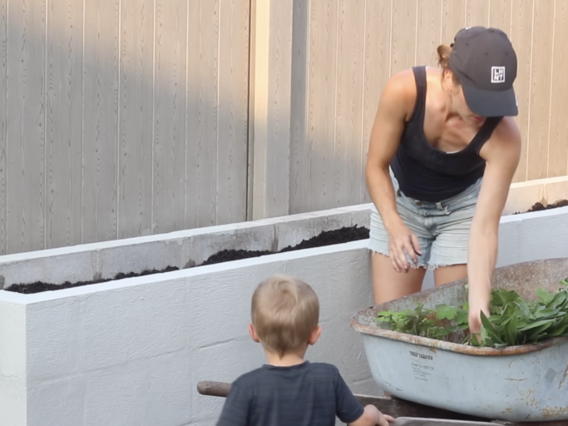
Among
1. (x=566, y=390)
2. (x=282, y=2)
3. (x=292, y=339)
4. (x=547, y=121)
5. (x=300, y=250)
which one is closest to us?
(x=292, y=339)

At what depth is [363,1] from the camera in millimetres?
6359

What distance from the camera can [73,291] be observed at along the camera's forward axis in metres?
3.81

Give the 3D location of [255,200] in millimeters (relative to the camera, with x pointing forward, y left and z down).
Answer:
(5905, 147, -67)

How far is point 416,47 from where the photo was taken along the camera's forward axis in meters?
6.72

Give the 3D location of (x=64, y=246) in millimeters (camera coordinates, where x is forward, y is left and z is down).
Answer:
(5037, 978, 150)

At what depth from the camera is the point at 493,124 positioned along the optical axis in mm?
4137

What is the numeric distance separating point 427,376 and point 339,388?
666 mm

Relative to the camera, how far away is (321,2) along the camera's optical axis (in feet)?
20.0

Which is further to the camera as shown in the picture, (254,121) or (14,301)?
(254,121)

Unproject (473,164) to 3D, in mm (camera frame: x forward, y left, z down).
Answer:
(4352, -727, -186)

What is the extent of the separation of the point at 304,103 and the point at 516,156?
2126mm

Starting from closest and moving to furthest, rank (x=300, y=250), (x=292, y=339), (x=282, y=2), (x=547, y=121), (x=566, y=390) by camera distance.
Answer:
1. (x=292, y=339)
2. (x=566, y=390)
3. (x=300, y=250)
4. (x=282, y=2)
5. (x=547, y=121)

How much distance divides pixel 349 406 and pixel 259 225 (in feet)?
8.29

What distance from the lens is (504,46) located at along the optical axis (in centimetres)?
384

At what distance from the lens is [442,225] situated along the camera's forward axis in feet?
15.0

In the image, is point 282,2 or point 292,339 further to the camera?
point 282,2

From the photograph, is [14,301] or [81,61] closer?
[14,301]

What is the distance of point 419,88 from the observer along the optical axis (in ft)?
13.9

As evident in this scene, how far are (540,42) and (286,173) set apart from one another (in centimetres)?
256

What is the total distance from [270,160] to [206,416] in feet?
6.16

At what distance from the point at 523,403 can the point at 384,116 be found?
3.95 ft

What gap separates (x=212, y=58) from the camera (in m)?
5.59
